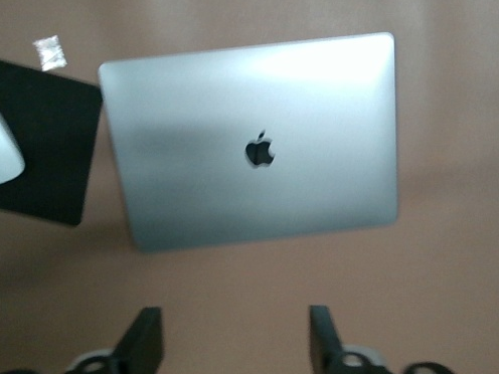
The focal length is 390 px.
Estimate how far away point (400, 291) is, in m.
0.48
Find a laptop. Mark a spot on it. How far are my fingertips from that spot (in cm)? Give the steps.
Where the fingertips would meet: at (236, 324), depth ≈ 16.4 cm
Laptop: at (254, 143), depth ≈ 41.9 cm
Forward = object depth - fingertip depth = 41.9 - 16.4 = 25.5 cm
Right of the fingertips ≈ 0.3 cm
Down from the fingertips ≈ -9.9 cm
Distance = √(forward² + right² + down²) = √(25.5² + 0.3² + (-9.9)²) = 27.4 cm
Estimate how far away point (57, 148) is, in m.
0.41
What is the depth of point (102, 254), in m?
0.45
